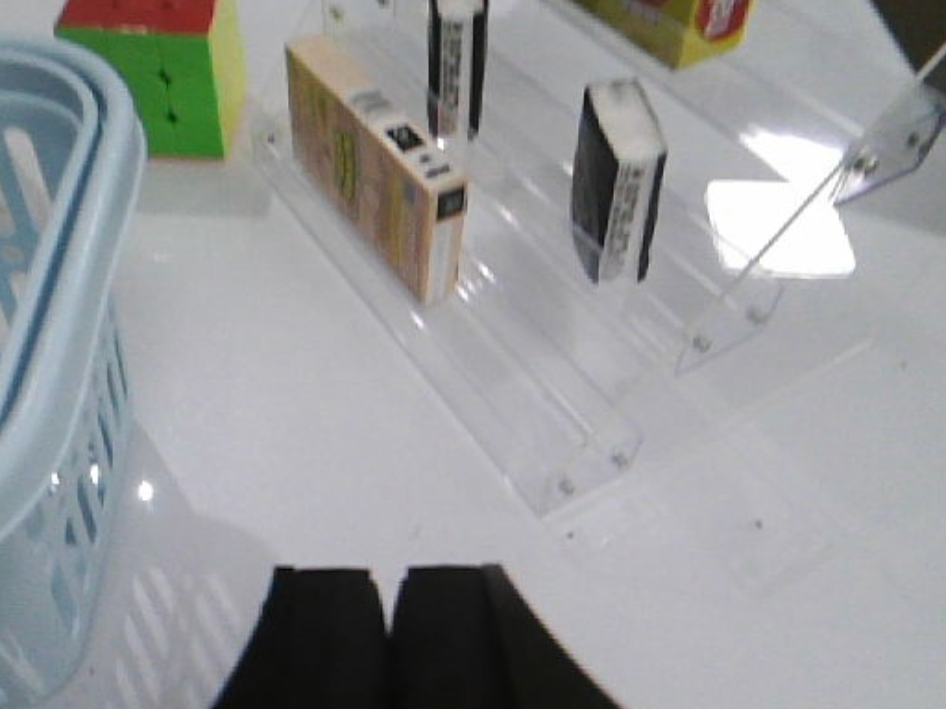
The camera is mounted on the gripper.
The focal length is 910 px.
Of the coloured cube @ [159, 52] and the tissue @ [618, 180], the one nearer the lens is the tissue.
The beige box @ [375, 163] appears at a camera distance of 47.1 cm.
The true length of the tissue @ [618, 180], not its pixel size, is 8.5 cm.
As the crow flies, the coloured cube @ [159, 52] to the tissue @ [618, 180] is 28.9 cm.
